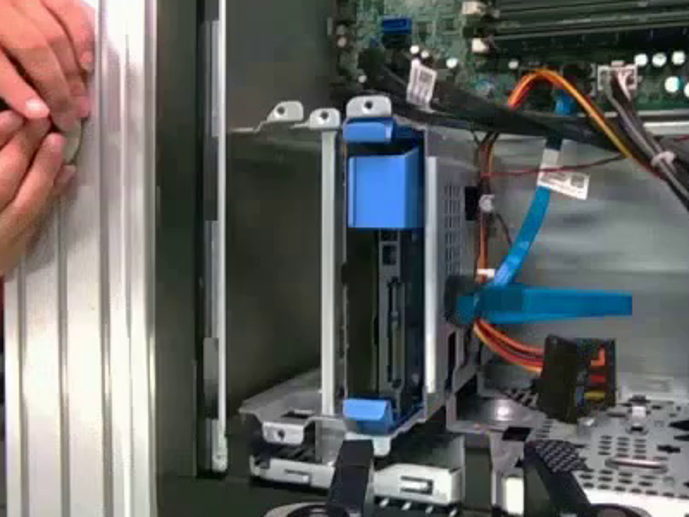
Tell me the distance between the camera and the disk at (381, 286). Answer in inches. Roughly is fine. Digits only.
=> 10
Point (238, 149) — depth in inches? Roughly is fine. Digits only.
=> 11
Which lies at the greater depth: point (99, 30) or point (667, 252)?
=> point (99, 30)
